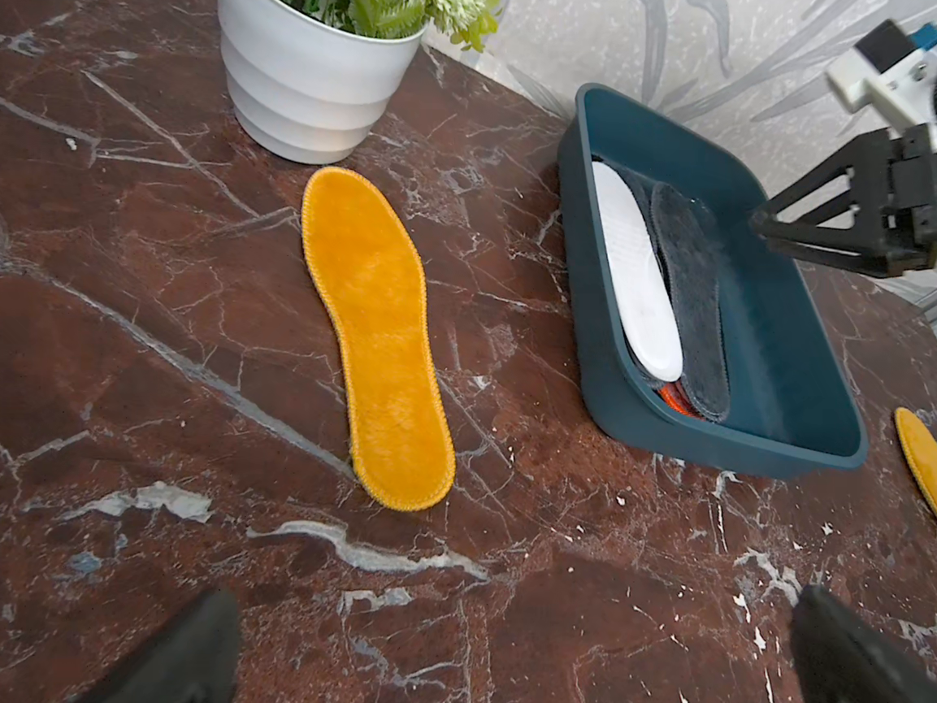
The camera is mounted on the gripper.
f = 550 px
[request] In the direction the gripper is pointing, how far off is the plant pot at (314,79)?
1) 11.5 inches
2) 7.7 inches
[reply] 1)
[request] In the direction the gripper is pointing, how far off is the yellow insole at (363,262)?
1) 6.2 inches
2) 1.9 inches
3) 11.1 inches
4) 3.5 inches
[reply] 3)
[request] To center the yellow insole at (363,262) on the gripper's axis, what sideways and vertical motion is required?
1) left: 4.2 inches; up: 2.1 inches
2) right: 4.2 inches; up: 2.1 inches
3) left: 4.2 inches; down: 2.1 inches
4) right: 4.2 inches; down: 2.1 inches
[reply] 3)
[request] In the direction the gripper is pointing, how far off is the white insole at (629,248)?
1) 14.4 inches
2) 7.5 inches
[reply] 1)
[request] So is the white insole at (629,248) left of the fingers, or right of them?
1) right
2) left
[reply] 1)
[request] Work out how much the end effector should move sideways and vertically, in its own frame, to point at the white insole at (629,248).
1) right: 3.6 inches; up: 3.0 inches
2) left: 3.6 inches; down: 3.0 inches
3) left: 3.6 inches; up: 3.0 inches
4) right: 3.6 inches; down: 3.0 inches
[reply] 4)
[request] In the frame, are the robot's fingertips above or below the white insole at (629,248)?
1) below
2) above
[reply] 1)
